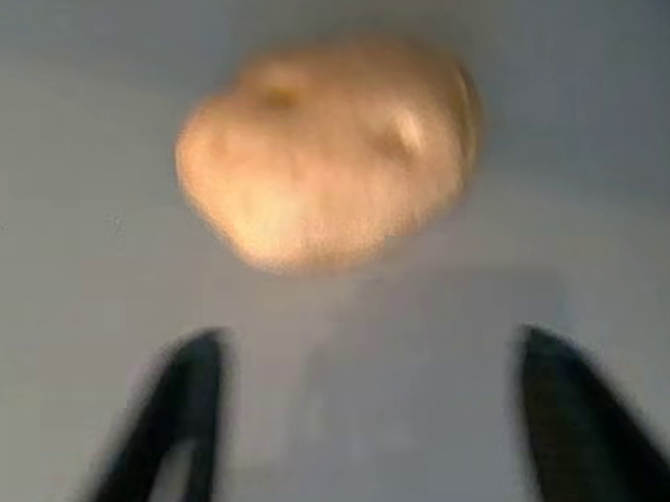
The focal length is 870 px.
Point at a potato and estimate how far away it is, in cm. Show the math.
Location: (330, 151)
Endpoints: (179, 181), (479, 131)
Span in the image = sqrt((479 - 179)**2 + (181 - 131)**2) = 304 px
True span ~ 8.9 cm
Distance from the camera = focal length * true span / span in the image = 870 * 8.9 / 304 = 25.5 cm
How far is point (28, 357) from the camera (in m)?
0.258
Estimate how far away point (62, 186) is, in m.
0.280
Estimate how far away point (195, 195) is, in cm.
24.9
